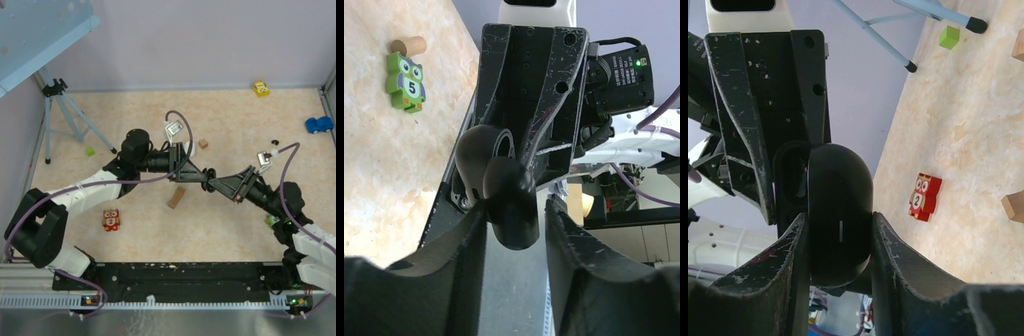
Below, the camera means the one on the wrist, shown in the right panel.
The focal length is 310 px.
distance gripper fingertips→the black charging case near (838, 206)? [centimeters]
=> Looks like 2.6cm.
